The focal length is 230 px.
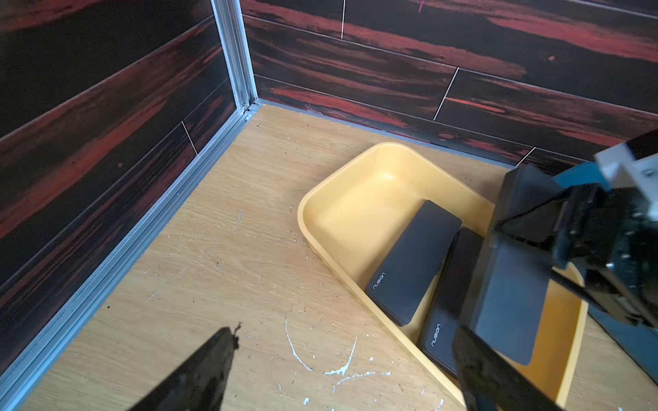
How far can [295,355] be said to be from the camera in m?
0.284

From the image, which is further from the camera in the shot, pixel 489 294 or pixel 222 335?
pixel 489 294

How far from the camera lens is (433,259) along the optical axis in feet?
1.119

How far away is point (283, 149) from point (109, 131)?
259 mm

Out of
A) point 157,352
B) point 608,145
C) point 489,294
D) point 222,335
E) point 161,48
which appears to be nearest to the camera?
point 222,335

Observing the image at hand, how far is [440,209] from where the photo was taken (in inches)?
15.28

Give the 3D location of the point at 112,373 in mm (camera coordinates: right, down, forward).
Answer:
(-253, 174, 258)

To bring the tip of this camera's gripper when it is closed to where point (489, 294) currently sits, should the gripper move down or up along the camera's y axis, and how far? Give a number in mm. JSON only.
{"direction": "down", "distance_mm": 27}

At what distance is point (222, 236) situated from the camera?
14.13 inches

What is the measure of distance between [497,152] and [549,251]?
420 millimetres

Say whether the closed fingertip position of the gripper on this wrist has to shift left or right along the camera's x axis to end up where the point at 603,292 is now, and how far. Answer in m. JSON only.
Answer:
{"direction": "right", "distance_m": 0.174}

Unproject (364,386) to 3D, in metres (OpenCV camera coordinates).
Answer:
(0.032, 0.199, 0.274)

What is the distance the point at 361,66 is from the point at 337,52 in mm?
52

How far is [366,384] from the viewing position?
27.6 centimetres

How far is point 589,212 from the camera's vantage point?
171 mm

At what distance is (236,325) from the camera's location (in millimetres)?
295

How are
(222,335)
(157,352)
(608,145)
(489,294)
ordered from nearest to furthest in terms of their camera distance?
1. (222,335)
2. (489,294)
3. (157,352)
4. (608,145)

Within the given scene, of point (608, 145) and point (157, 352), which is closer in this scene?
point (157, 352)

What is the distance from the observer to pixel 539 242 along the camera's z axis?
191 mm

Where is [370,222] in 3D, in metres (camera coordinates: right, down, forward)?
(0.057, 0.024, 0.393)

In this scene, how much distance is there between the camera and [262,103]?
0.562m

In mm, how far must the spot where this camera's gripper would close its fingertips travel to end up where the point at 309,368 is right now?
228

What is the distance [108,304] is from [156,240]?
3.52 inches

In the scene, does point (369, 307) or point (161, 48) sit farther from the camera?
point (161, 48)

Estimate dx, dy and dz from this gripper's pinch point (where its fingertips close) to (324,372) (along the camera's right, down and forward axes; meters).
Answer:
(-0.016, 0.136, 0.182)

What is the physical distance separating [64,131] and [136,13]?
0.175 metres

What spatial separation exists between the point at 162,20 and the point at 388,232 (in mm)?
467
